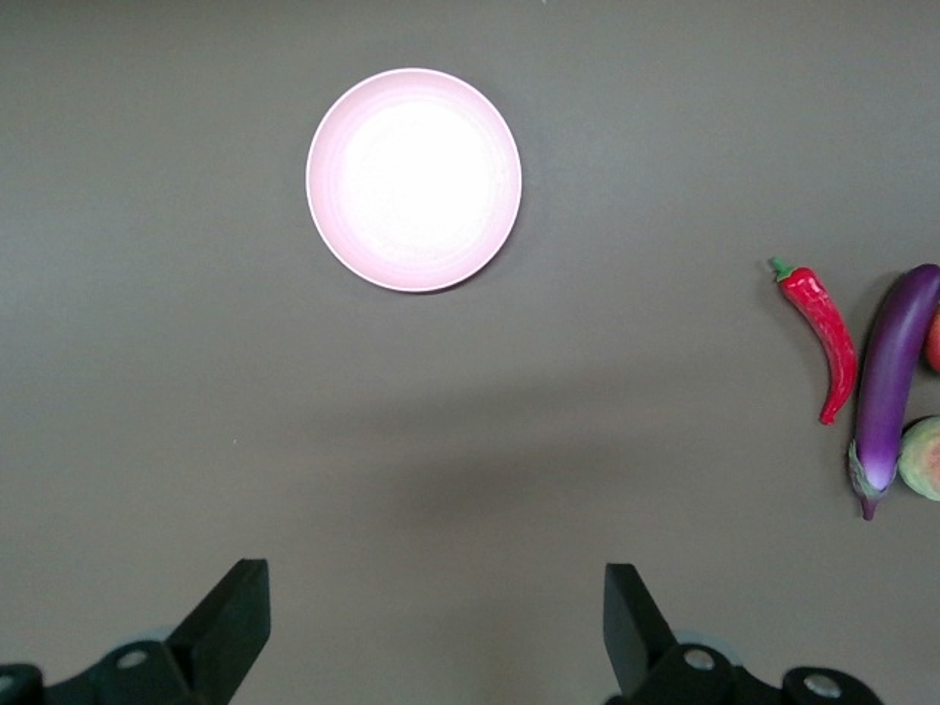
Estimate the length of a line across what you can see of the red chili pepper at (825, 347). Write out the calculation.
Physical span ~ 14.1 cm
Opposite edges: (801, 267), (843, 405)
Apparent span = sqrt((843 - 801)**2 + (405 - 267)**2) = 144 px
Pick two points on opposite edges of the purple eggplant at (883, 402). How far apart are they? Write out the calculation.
Physical span ~ 22.6 cm
Opposite edges: (859, 499), (917, 268)
Apparent span = sqrt((917 - 859)**2 + (499 - 268)**2) = 238 px
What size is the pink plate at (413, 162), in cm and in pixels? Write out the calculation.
Physical span ~ 19.9 cm
Opposite edges: (413, 69), (413, 291)
Apparent span = 291 - 69 = 222 px
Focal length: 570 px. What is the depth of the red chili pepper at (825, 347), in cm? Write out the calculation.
Depth = focal length * physical span / apparent span = 570 * 14.1 / 144 = 55.8 cm
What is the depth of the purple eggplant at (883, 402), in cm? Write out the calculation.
Depth = focal length * physical span / apparent span = 570 * 22.6 / 238 = 54.1 cm
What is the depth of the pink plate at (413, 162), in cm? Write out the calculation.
Depth = focal length * physical span / apparent span = 570 * 19.9 / 222 = 51.1 cm
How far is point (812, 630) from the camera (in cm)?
59.6
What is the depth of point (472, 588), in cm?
60.3
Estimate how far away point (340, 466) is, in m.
0.587
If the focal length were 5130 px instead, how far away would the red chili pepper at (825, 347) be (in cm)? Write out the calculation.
Depth = focal length * physical span / apparent span = 5130 * 14.1 / 144 = 502.3 cm
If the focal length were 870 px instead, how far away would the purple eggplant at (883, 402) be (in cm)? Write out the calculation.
Depth = focal length * physical span / apparent span = 870 * 22.6 / 238 = 82.6 cm
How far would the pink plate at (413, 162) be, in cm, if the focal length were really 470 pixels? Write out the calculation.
Depth = focal length * physical span / apparent span = 470 * 19.9 / 222 = 42.1 cm
